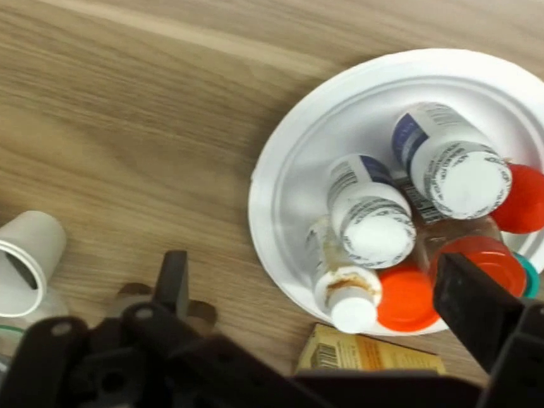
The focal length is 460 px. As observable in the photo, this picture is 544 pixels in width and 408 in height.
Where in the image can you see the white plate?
[293, 144]

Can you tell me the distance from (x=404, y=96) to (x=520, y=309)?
0.205m

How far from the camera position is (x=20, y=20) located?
11.47 inches

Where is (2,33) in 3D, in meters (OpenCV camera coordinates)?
(-0.180, -0.115, 0.295)

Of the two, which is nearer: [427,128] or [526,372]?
[526,372]

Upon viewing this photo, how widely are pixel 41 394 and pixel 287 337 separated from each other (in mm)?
340

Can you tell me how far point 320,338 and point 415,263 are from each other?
110mm

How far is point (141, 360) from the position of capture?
10.7 cm

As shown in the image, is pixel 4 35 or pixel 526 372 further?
pixel 4 35

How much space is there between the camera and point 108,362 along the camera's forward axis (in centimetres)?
10.7

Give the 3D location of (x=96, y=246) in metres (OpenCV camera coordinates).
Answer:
(-0.143, 0.035, 0.368)

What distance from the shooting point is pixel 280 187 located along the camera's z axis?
330mm

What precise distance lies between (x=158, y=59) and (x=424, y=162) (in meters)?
0.180

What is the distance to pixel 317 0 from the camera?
0.291 metres

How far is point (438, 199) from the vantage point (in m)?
0.255

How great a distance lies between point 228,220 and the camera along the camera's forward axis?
357 mm

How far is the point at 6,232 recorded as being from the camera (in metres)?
0.312

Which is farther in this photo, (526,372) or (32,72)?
(32,72)
